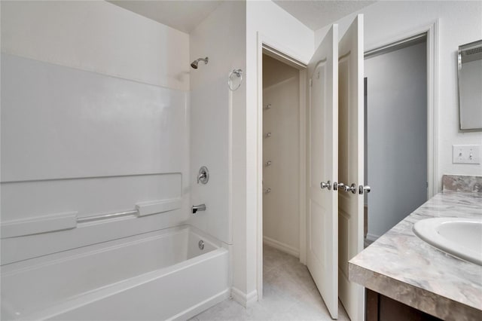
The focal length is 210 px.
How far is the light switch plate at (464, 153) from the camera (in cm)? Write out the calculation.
Edges: (452, 154), (480, 154)
Physical size ≈ 18.0 cm
Size in the image = 480 − 452 = 28 px
Distance = focal length × physical size ÷ size in the image = 210 × 18.0 ÷ 28 = 135.0 cm
